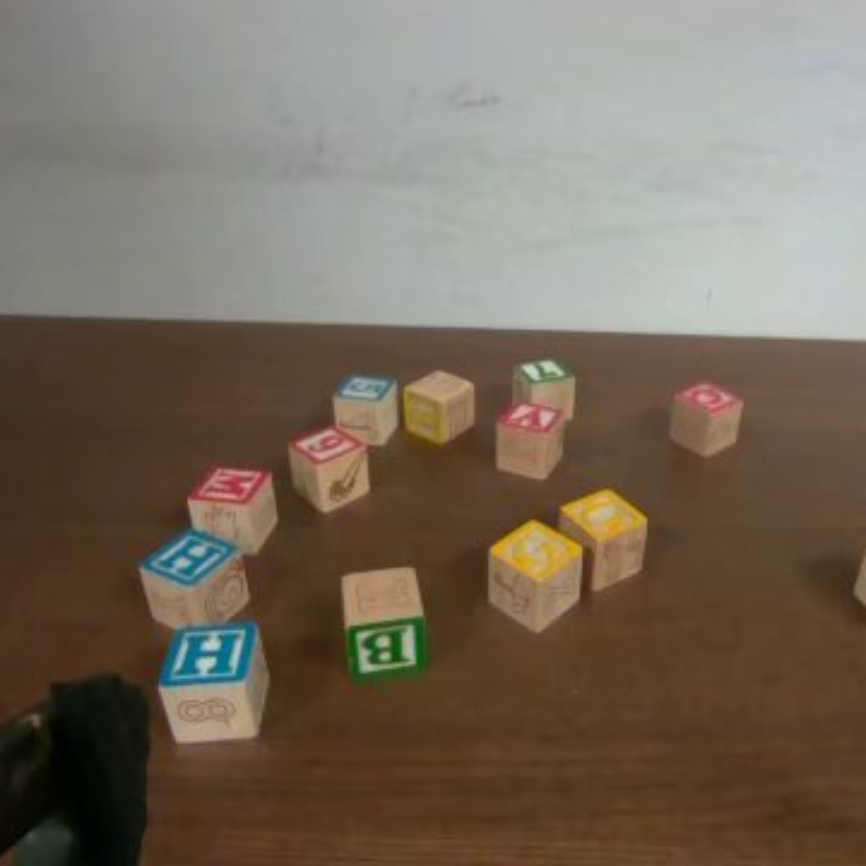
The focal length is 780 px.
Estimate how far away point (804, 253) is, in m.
0.592
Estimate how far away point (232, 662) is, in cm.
27.8
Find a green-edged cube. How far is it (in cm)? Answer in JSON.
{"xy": [383, 604], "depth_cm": 30.6}
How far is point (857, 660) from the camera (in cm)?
33.0
